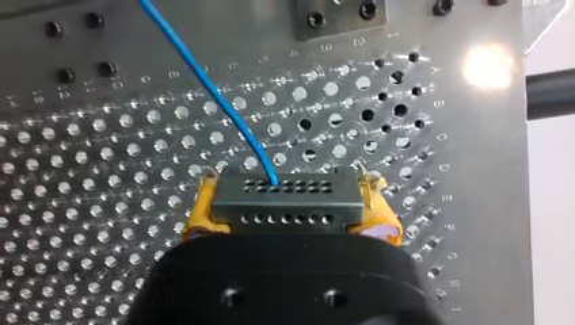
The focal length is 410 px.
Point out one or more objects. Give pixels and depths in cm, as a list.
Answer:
- grey connector [285,194]: 11.5 cm
- perforated bench [82,203]: 29.6 cm

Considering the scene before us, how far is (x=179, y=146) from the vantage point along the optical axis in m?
0.28

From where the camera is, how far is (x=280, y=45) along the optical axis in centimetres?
26.7

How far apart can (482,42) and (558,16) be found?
0.185 feet

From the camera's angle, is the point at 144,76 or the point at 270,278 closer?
the point at 270,278

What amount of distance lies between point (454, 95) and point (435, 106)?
0.043 feet

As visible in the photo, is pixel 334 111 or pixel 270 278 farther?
pixel 334 111

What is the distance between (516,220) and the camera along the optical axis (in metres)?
0.28

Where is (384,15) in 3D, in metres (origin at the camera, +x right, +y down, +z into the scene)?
(0.058, -0.096, 0.249)

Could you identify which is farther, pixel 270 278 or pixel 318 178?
pixel 318 178

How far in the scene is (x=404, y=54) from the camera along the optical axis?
0.26 meters

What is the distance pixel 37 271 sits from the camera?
0.31 metres

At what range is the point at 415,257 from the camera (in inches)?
11.62

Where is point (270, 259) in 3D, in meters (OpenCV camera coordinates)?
(-0.004, 0.017, 0.082)

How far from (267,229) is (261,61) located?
0.18 meters

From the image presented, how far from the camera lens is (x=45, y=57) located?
0.910 ft

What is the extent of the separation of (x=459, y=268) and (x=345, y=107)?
0.14m

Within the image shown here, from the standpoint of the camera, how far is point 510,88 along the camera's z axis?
26.0cm
